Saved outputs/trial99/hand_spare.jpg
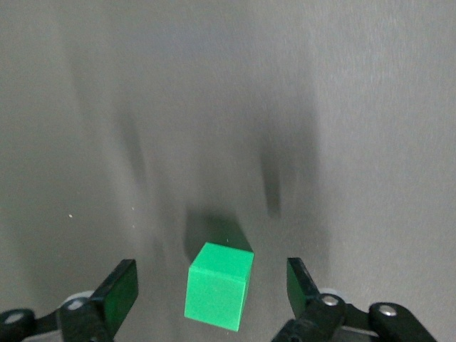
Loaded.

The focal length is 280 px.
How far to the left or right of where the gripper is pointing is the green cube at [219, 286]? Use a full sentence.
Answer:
The off-center distance of the green cube at [219, 286] from the gripper centerline is 0.4 centimeters to the right.
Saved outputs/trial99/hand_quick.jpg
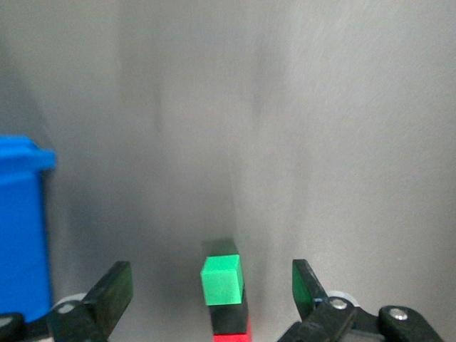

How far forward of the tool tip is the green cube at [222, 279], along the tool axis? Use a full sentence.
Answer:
The forward offset of the green cube at [222, 279] from the gripper's fingertips along the approach axis is 8.0 centimeters.
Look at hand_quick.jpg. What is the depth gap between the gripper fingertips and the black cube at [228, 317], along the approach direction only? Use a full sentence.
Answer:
In the gripper's forward direction, the gap from the tips to the black cube at [228, 317] measures 10.2 centimeters.
